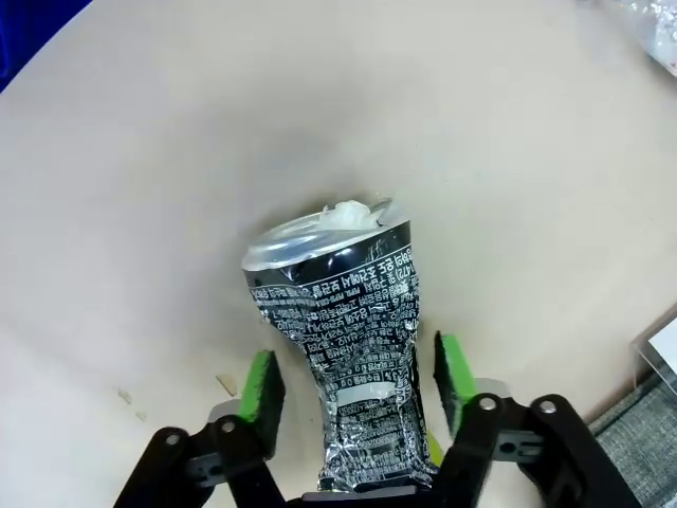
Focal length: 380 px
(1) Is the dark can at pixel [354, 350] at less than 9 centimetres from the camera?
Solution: No.
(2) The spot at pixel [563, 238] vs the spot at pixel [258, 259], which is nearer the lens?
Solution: spot at pixel [258, 259]
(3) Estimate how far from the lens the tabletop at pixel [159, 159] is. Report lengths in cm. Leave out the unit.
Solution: 14.0
